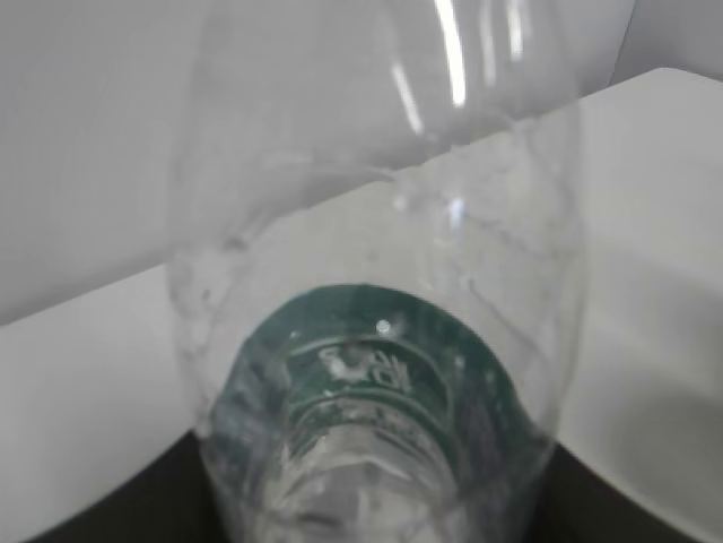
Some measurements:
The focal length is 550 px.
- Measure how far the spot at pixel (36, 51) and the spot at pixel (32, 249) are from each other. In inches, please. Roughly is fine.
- It's about 3 inches.
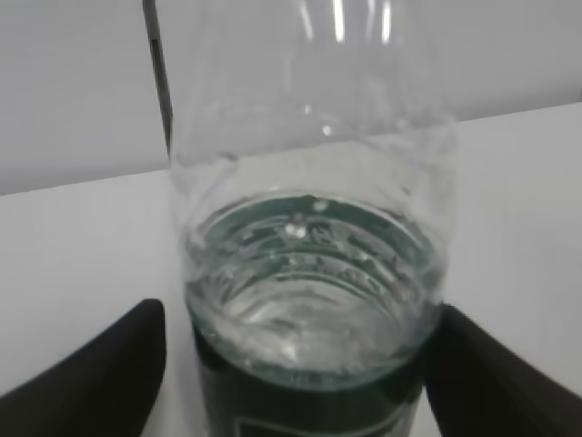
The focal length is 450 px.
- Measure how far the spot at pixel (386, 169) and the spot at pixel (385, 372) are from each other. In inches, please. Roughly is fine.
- It's about 10 inches.
